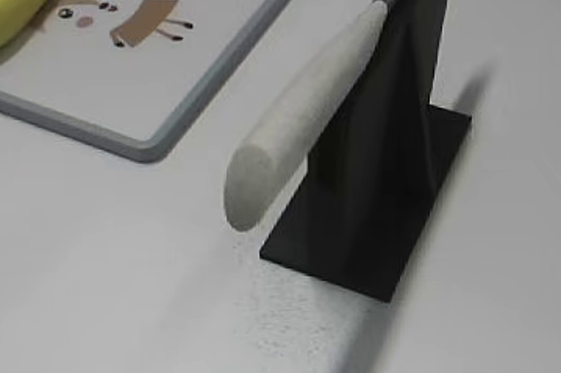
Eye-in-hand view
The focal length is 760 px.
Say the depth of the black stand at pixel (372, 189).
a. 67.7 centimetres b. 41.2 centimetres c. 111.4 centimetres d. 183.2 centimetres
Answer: b
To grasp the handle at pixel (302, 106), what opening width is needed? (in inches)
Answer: 0.8 inches
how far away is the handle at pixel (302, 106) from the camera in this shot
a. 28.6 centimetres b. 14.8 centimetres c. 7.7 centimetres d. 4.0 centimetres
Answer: a
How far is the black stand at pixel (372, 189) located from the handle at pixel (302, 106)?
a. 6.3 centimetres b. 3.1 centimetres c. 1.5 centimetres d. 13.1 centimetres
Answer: d
